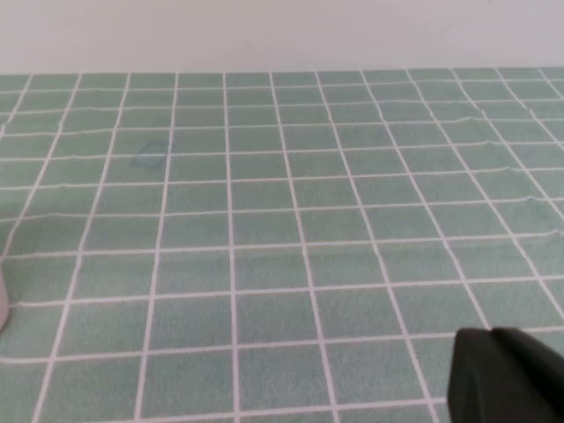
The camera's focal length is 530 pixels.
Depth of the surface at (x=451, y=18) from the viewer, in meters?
The depth is 0.575 meters.

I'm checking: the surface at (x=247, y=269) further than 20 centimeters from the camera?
Yes.

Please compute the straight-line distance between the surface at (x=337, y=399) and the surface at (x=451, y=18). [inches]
~17.9 inches

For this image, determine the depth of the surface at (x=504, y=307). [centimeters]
The camera is 33.6 centimeters from the surface at (x=504, y=307).

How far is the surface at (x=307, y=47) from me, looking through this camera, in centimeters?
It's 58.6 centimeters away.

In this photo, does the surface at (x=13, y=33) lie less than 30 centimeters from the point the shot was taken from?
No.

